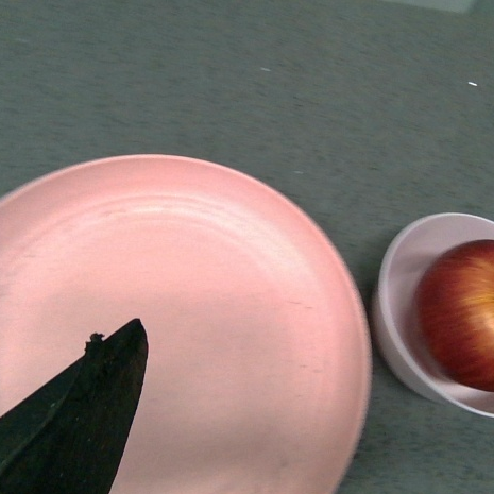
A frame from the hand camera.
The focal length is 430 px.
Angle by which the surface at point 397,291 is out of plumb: 65°
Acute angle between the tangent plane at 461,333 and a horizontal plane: 61°
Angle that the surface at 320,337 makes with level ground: 27°
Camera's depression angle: 60°
